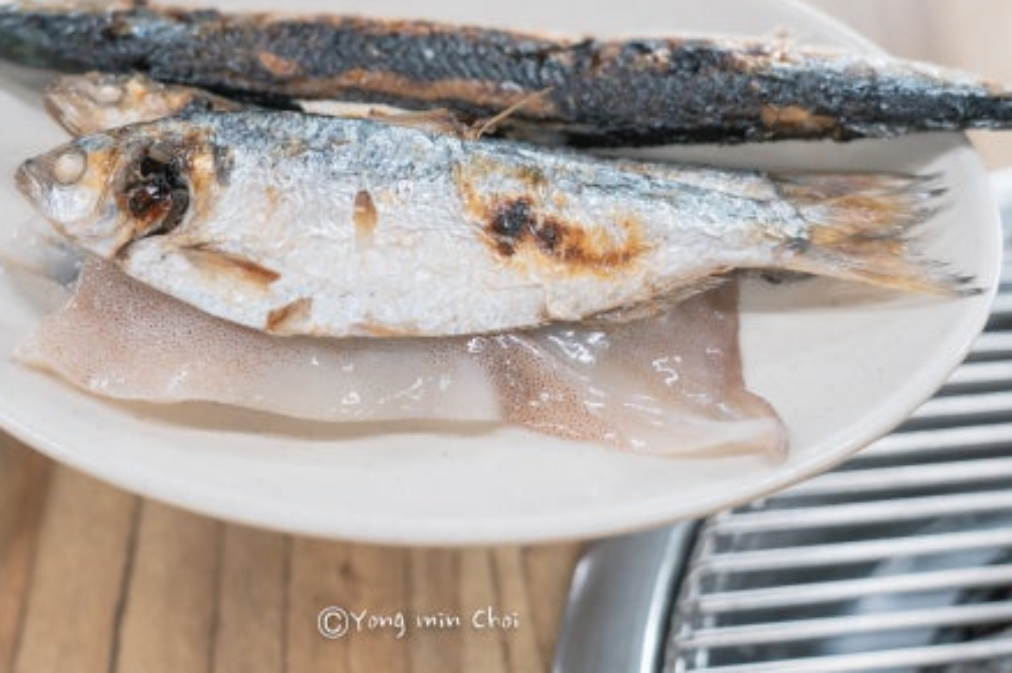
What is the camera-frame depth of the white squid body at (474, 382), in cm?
36.8
